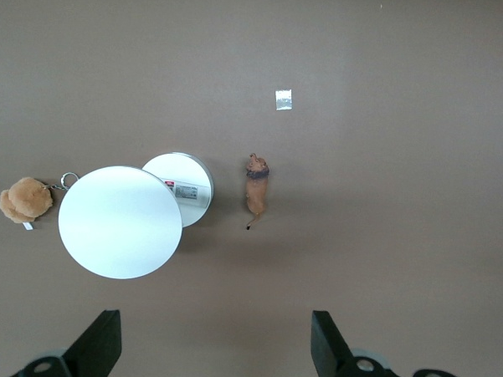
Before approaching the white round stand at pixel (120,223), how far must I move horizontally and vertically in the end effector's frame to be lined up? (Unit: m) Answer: 0.104 metres left; 0.022 metres up
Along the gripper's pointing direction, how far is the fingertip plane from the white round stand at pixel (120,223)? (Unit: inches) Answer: 6.1 inches
